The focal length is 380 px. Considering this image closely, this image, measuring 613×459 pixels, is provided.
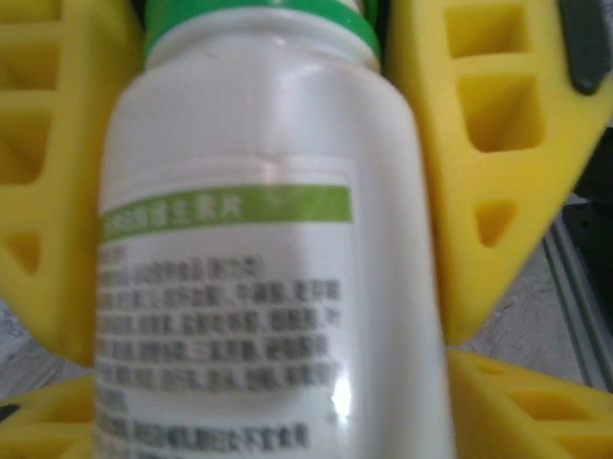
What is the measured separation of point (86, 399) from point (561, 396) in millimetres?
88

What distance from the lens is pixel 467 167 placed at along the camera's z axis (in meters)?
0.05

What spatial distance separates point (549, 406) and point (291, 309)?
58mm

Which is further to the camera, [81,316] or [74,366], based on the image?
[74,366]

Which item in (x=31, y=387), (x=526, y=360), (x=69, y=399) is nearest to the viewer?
(x=69, y=399)

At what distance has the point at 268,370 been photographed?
4.3 cm

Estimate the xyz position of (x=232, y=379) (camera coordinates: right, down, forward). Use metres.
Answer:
(-0.009, 0.017, 0.043)

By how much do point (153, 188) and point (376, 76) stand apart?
3.2cm

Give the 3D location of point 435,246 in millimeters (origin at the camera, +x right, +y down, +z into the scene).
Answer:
(16, 2, 48)

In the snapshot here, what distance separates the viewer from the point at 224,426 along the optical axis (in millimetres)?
43

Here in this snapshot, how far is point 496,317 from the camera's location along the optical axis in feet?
1.18

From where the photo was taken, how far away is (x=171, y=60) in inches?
1.97

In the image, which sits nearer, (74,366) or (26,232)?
(26,232)

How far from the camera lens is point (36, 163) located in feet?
0.18

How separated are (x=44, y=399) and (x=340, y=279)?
0.198ft

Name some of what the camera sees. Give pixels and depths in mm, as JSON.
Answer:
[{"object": "white bottle", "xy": [259, 191], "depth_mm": 45}]

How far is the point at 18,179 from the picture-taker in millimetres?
52

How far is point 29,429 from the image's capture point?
5.8 centimetres
